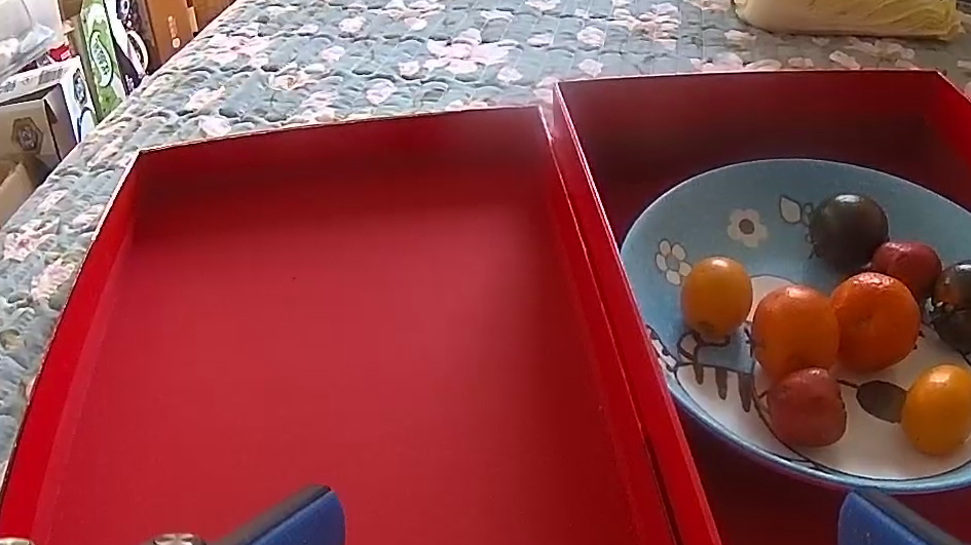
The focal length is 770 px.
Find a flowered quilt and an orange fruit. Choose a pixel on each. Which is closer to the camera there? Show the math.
Flowered quilt: at (356, 29), depth: about 57.0 cm
Orange fruit: at (875, 307), depth: about 29.4 cm
Depths: 29.4 < 57.0
Closer to the camera: orange fruit
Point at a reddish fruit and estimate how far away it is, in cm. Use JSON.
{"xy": [909, 261], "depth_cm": 32.2}
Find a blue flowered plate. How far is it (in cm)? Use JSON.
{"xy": [749, 209], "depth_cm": 37.4}
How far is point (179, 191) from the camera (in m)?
0.382
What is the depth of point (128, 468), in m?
0.259
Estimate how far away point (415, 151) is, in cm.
40.6
